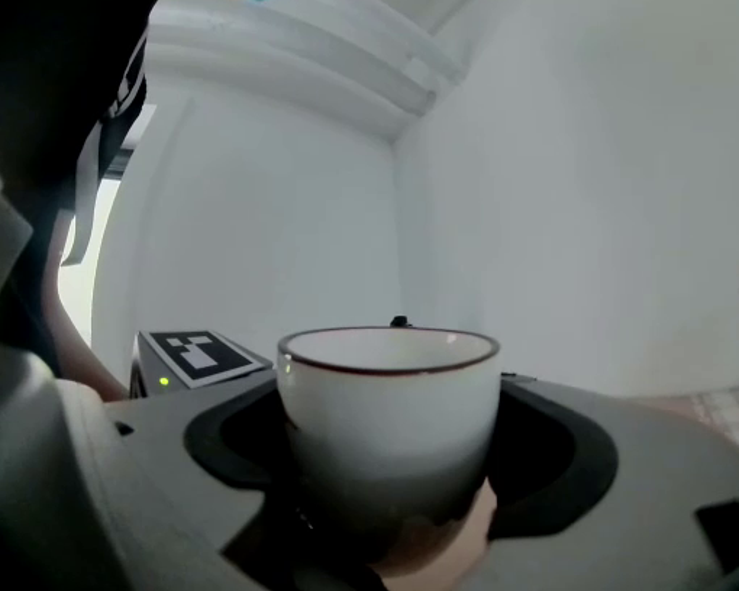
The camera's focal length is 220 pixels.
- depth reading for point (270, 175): 0.69 m.
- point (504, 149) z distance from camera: 0.48 m.
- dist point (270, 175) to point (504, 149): 0.79 m.
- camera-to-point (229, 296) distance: 0.61 m.
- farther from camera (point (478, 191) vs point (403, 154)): Point (403, 154).
